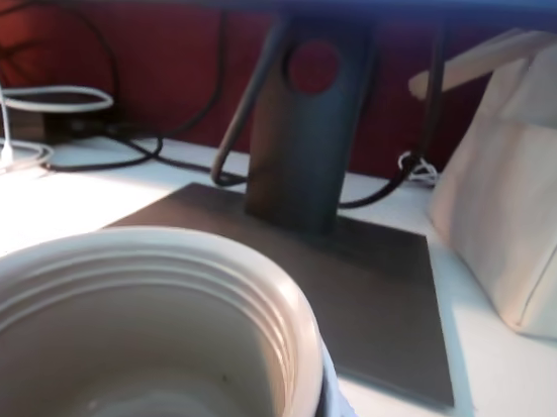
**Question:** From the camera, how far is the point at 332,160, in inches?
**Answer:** 9.5 inches

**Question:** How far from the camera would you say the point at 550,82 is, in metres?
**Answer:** 0.212 metres

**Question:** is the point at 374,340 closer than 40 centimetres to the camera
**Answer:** Yes

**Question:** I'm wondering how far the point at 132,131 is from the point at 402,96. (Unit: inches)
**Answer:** 15.2 inches

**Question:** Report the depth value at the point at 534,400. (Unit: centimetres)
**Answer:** 14.3 centimetres

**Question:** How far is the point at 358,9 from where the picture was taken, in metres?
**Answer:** 0.148 metres

